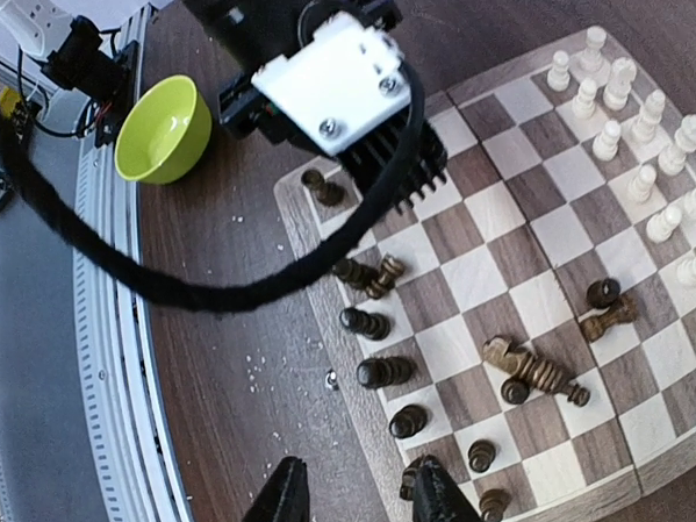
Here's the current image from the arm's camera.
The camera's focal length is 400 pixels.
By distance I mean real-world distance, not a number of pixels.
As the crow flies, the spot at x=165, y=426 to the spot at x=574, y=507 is 319 mm.
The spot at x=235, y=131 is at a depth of 175 mm.
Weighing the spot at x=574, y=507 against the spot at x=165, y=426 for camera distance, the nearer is the spot at x=574, y=507.
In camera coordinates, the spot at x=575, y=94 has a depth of 219 mm.
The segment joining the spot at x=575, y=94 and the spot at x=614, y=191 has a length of 73 mm.
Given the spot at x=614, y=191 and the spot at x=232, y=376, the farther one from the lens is the spot at x=232, y=376.
